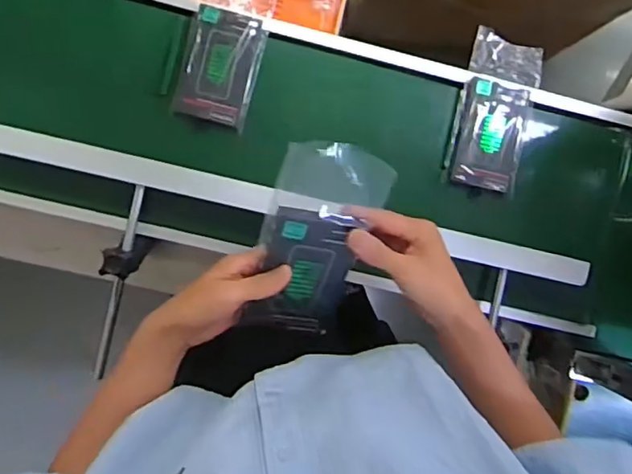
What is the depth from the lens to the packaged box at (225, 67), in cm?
71.2
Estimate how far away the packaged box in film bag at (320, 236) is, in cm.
50.3
